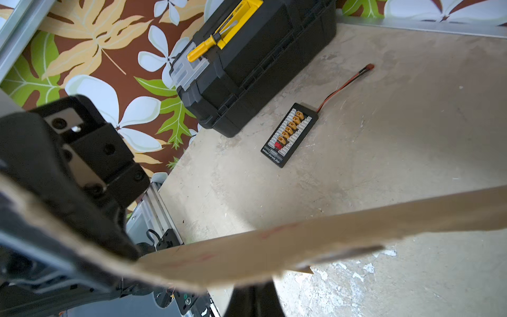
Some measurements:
Lengthwise, the small black connector board comes in at around 14.1 cm.
In reality, the small black connector board is 6.8 cm wide.
distance from the black toolbox at pixel [289, 29] to the small black connector board at pixel [293, 129] is roughly 19.9 cm
